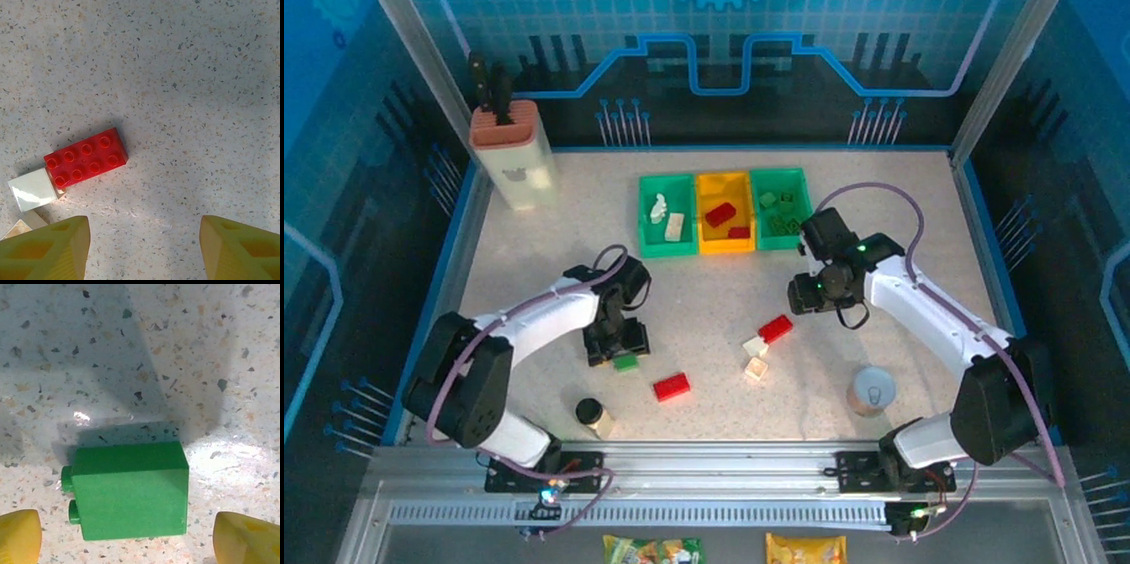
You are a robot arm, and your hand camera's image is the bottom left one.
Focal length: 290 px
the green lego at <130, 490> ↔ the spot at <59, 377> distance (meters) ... 0.044
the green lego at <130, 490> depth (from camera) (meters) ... 0.098
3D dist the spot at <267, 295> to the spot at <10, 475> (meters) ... 0.107
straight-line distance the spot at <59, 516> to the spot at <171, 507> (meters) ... 0.050
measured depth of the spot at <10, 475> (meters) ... 0.110
